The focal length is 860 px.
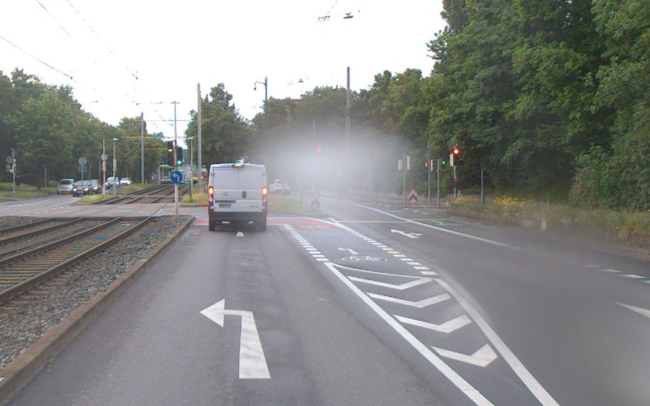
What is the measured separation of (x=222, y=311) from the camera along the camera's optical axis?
10.7m

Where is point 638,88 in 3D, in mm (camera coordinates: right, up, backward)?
(9475, 3325, -26934)

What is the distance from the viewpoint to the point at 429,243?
2373 cm

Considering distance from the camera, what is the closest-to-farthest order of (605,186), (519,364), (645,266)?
(519,364)
(645,266)
(605,186)

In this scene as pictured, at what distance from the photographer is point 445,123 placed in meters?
39.6

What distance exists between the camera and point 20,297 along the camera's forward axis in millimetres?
13168

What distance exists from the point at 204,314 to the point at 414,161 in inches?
2246

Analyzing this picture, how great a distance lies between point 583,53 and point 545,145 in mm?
3815

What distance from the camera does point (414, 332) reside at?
30.7ft

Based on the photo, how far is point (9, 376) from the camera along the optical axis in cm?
630

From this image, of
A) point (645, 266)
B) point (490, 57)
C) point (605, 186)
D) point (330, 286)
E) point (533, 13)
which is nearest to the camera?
point (330, 286)

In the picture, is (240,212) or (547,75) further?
(547,75)

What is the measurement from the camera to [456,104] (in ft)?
128

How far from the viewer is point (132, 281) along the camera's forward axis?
44.9ft

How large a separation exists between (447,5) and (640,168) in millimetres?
40021

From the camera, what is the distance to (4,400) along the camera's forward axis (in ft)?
19.4

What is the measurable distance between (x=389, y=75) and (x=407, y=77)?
5.25 metres

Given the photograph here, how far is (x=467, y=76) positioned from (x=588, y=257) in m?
22.1

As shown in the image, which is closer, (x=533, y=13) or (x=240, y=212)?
(x=240, y=212)

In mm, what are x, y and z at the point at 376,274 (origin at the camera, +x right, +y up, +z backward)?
(900, -1212, -15454)

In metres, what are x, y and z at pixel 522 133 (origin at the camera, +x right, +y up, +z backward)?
(8.26, 2.80, -36.99)

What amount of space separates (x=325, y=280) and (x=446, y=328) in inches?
192

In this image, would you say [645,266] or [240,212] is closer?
[645,266]
